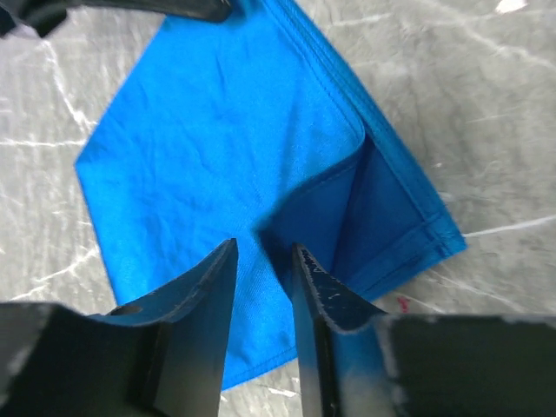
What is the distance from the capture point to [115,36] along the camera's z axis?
310mm

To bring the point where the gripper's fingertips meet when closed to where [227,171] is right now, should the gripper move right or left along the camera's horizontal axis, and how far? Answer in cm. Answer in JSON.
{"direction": "left", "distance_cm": 2.6}

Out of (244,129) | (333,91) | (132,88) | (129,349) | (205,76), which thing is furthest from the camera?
(132,88)

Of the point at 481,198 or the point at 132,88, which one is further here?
the point at 132,88

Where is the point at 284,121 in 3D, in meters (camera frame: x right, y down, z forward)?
(0.004, -0.051, 0.195)

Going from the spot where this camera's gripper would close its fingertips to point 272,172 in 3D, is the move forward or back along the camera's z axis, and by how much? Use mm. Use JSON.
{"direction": "forward", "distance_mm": 50}

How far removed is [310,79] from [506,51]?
0.089 m

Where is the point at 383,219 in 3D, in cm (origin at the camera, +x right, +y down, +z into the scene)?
(4.9, 0.4, 15.6)

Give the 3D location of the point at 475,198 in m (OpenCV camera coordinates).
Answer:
(0.083, -0.005, 0.142)

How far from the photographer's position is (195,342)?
0.086 m

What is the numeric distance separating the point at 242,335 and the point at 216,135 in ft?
0.423

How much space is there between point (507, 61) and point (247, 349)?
194 mm

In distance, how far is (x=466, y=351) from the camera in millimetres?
31

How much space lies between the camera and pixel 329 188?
16.2 centimetres

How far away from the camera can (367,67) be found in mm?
170

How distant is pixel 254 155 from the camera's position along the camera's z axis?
208 millimetres

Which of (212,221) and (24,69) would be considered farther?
(24,69)

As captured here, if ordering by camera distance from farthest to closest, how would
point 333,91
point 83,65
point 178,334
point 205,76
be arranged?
point 83,65 → point 205,76 → point 333,91 → point 178,334

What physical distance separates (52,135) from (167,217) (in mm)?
229

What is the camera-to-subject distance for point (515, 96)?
0.135 metres

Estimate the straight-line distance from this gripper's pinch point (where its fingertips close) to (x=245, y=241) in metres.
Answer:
0.062

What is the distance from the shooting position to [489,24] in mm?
141

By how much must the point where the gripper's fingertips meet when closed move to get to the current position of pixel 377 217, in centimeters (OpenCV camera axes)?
(5.3, -1.4, 0.9)

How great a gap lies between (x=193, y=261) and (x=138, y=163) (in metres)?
0.100

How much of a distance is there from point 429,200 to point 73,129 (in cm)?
35.3

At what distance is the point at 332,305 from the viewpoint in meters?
0.081
